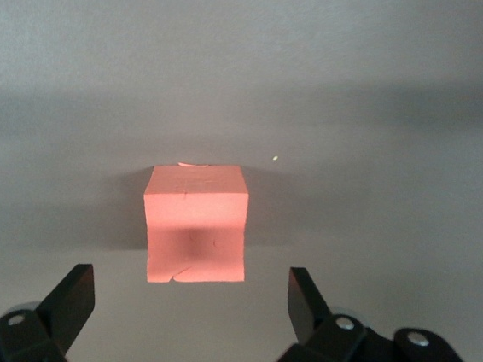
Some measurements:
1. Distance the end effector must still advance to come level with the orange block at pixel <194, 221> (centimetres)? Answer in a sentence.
The orange block at pixel <194, 221> lies ahead of the gripper tips, along the gripper axis, by 3.1cm.
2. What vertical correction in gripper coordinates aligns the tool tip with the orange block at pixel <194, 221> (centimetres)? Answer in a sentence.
The TCP, moving up or down in the gripper frame to center on the orange block at pixel <194, 221>, needs to go 2.4cm up.
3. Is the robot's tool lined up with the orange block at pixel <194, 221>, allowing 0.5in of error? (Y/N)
N
